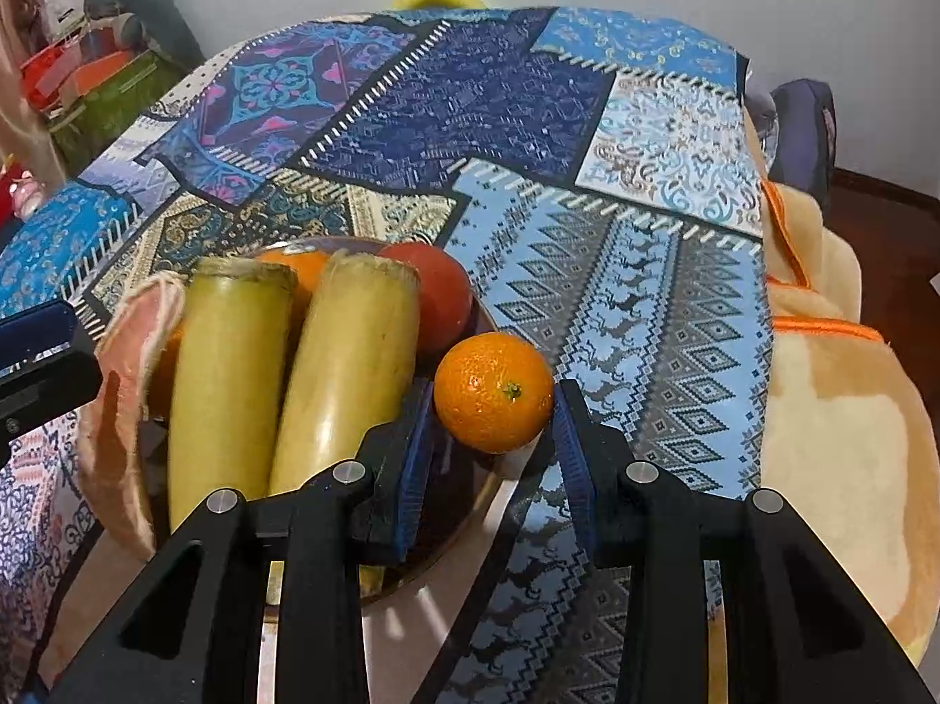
How wide is the small orange at pixel (492, 385), so I know how far to open the claw? Answer in cm.
3.0 cm.
hey which is further back, the brown plate or the small orange at pixel (492, 385)
The brown plate.
Not the pixel distance, the real one: how far is the small orange at pixel (492, 385) from the brown plate at pixel (465, 481)? Answer in cm.
4.9 cm.
